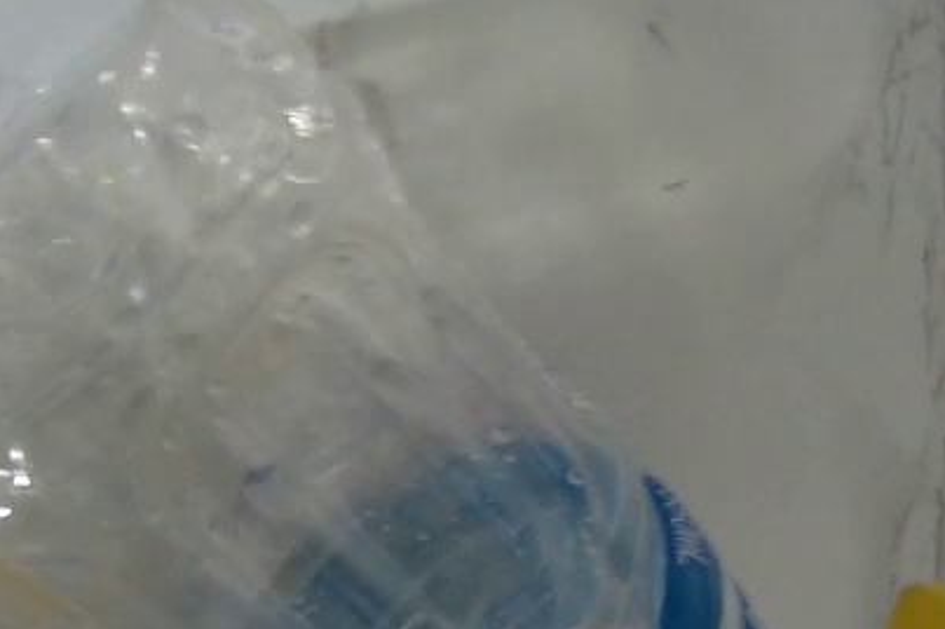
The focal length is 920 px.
**Question:** Which horizontal direction does the blue-labelled bottle @ (155, 425) take toward the marble @ (753, 69) in this image, right or left?
**Answer:** right

**Question:** To place the blue-labelled bottle @ (155, 425) at the marble @ (753, 69), would a person move it down or up in the picture?
**Answer:** up

